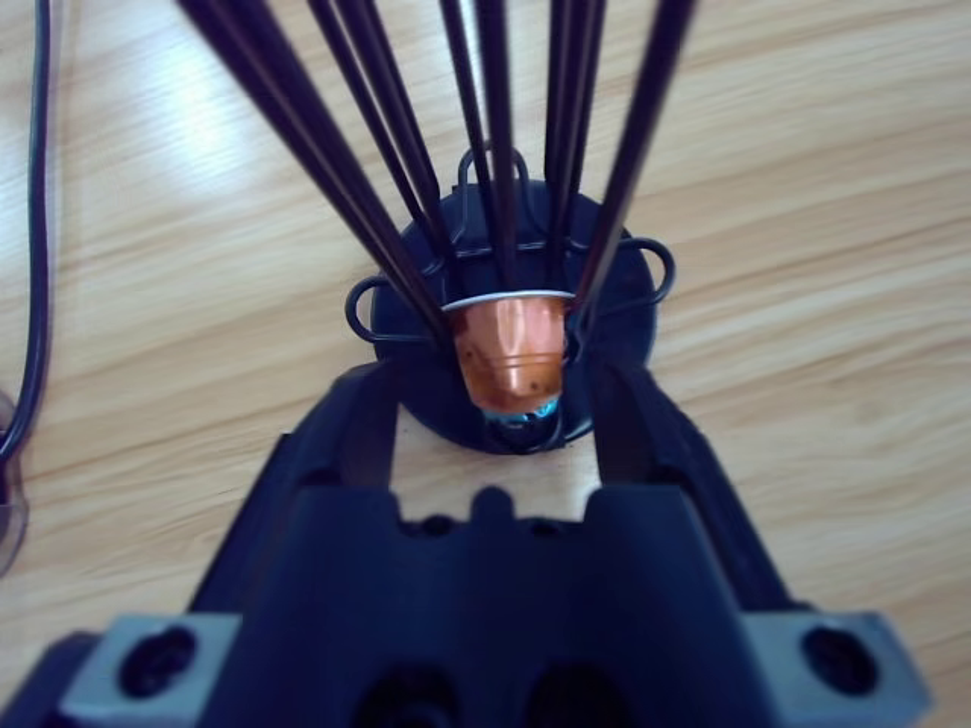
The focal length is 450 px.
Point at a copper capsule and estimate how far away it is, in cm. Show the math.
Location: (507, 334)
Opposite edges: (457, 352), (563, 352)
Apparent size = 563 - 457 = 106 px
True size ≈ 2.6 cm
Distance from the camera = focal length · true size / apparent size = 450 · 2.6 / 106 = 11.0 cm
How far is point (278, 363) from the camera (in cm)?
18.5
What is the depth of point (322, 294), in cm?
18.8
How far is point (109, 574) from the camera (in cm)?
17.4
